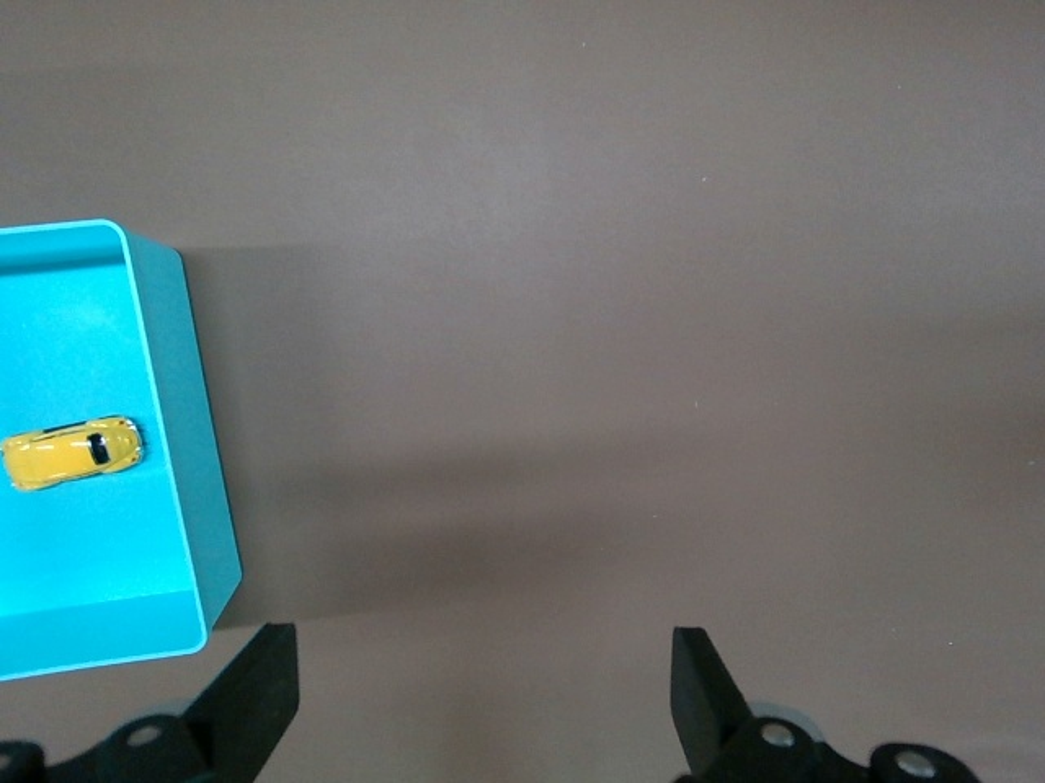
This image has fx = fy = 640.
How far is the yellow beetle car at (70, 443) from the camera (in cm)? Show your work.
Physical span ~ 4.6 cm
Edges: (67, 424), (78, 479)
Apparent span = sqrt((78 - 67)**2 + (479 - 424)**2) = 56 px
Depth = focal length * physical span / apparent span = 640 * 4.6 / 56 = 52.6 cm
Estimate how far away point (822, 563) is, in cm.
61.3
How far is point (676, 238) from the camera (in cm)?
55.3
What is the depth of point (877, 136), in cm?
55.3
